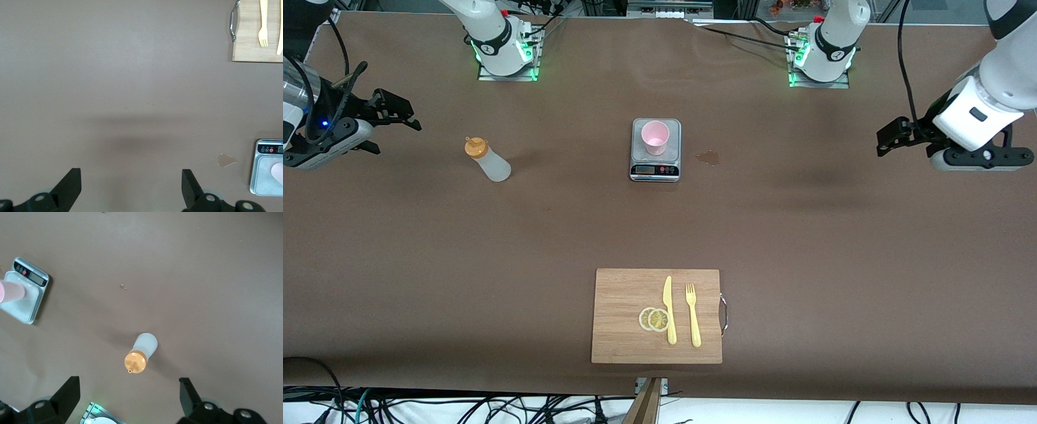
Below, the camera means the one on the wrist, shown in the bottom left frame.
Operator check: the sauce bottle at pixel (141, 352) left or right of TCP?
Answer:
Right.
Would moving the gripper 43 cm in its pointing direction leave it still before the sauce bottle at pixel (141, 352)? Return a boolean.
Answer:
False
